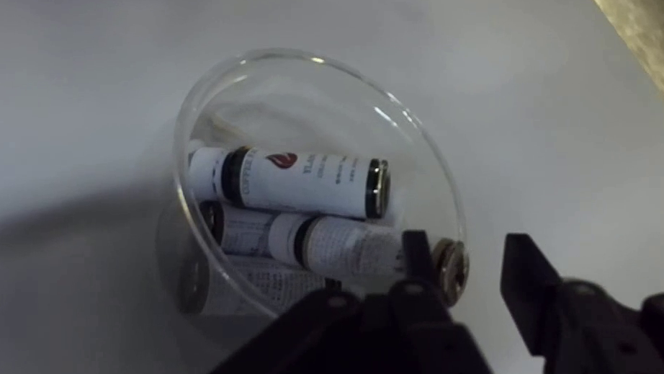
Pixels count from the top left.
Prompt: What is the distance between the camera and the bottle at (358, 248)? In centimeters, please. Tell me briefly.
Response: Somewhere near 19.8 centimetres.

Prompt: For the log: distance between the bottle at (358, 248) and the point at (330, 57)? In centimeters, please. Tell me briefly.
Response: approx 17.7 centimetres

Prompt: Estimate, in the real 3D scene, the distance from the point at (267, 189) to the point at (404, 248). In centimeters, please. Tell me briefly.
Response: Best guess: 7.0 centimetres.

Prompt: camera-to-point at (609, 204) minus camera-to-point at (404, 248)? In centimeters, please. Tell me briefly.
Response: Around 28.2 centimetres, I think.

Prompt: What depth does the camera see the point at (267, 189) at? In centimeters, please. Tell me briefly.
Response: 20.5 centimetres.

